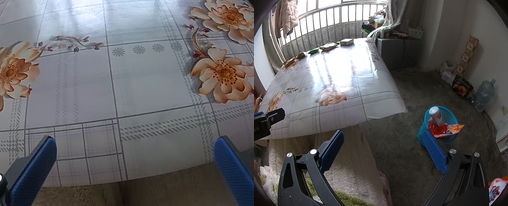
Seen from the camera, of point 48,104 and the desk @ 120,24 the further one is the desk @ 120,24.
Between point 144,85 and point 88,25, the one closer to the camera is point 144,85.
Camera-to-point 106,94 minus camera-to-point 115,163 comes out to thirty-three millimetres.
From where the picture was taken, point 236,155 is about eighty-five millimetres away.
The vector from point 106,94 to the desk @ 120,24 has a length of one hundred thirteen millimetres.
